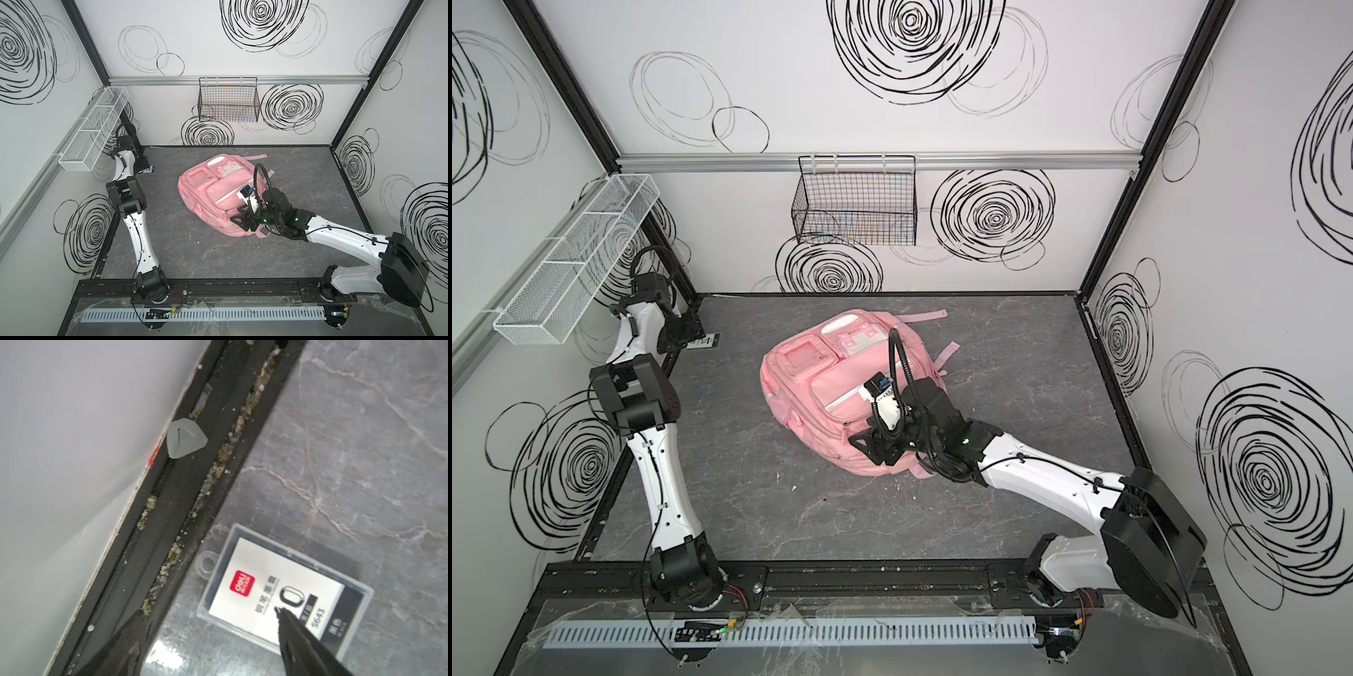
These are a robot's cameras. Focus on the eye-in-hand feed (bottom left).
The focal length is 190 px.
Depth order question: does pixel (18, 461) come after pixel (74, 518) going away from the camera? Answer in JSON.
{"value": false}

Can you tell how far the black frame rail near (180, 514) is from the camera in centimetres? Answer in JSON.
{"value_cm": 13}

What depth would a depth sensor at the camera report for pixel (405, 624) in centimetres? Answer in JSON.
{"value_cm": 13}

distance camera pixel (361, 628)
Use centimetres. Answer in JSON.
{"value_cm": 13}

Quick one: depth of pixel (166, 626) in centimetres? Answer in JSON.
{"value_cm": 12}

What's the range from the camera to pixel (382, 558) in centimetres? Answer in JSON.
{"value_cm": 12}

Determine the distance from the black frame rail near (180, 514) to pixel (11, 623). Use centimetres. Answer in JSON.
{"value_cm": 10}

